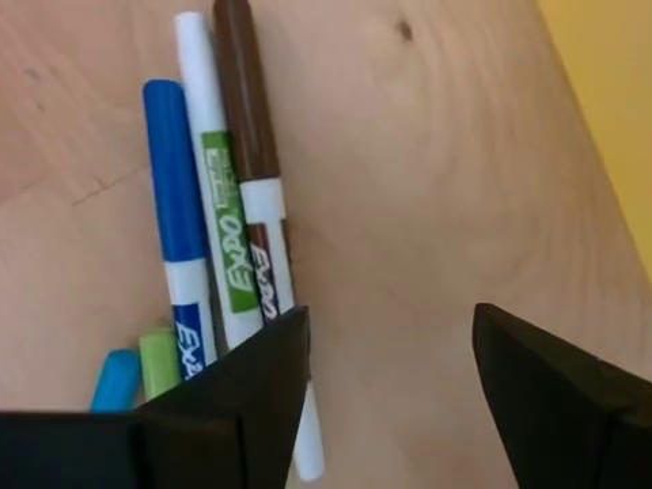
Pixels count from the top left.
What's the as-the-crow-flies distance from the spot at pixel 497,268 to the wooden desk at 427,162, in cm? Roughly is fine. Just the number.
4
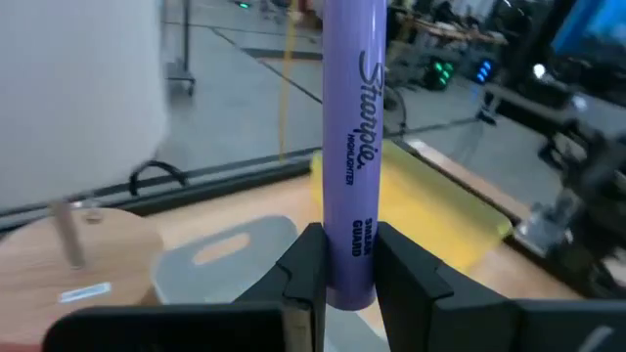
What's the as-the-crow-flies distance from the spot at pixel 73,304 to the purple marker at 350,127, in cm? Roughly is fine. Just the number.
28
